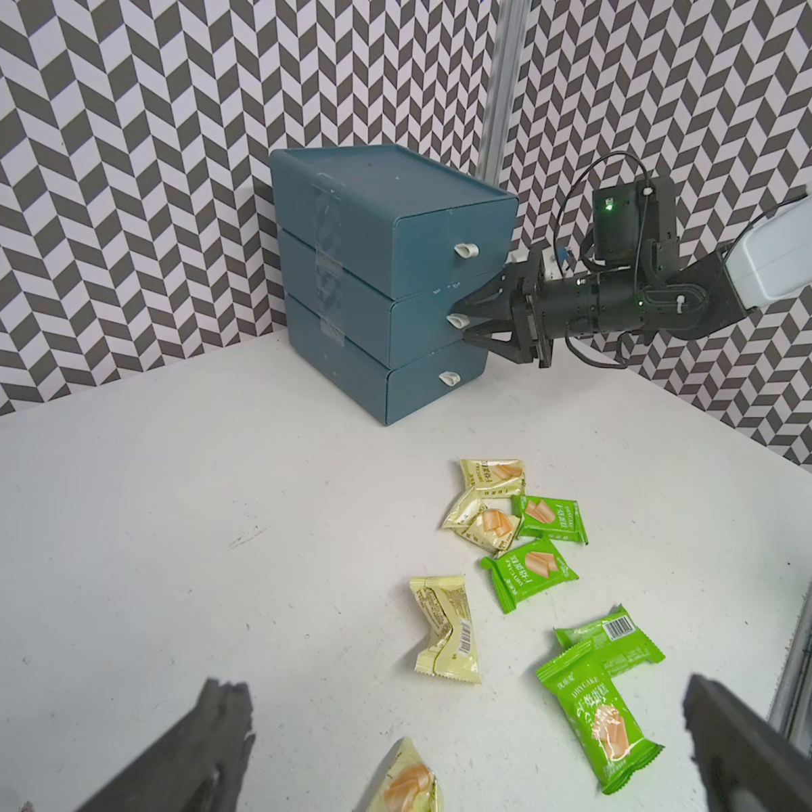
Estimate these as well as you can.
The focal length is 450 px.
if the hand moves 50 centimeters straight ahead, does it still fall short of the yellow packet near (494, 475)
No.
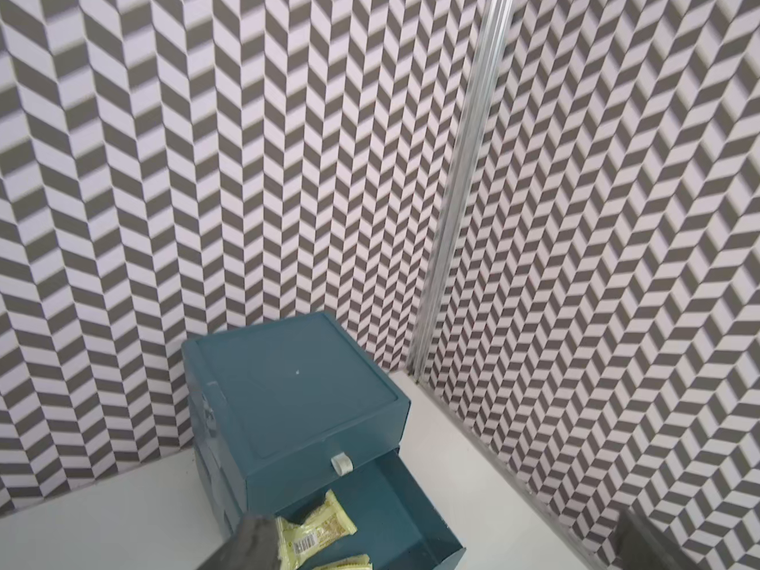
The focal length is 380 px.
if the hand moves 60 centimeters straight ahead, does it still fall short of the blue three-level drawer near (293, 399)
No.
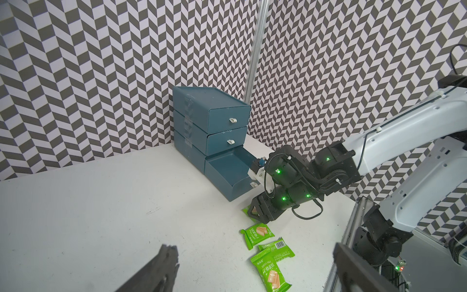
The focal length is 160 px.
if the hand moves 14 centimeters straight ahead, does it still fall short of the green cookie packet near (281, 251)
Yes.
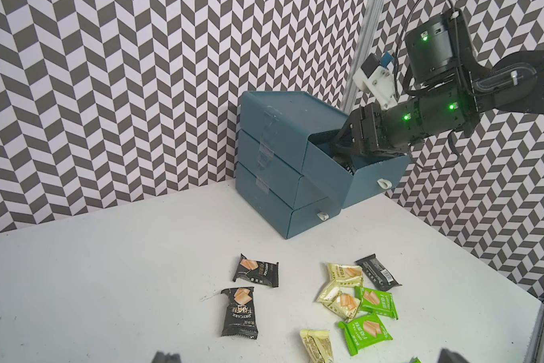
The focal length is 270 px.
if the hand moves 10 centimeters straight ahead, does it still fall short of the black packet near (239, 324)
Yes.
